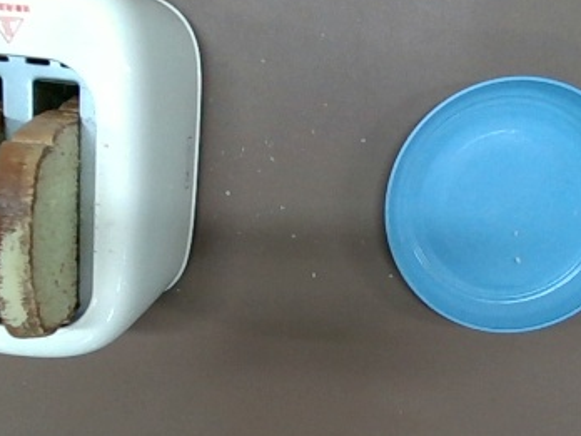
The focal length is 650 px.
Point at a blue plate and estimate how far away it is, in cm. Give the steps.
Pixel: (515, 192)
Opposite edges: (515, 77), (515, 331)
Size in the image = 331 − 77 = 254 px
Physical size ≈ 19.8 cm
Depth = focal length × physical size / size in the image = 650 × 19.8 / 254 = 50.7 cm
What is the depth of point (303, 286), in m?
0.532
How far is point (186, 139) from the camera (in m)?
0.453
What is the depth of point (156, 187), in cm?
38.9
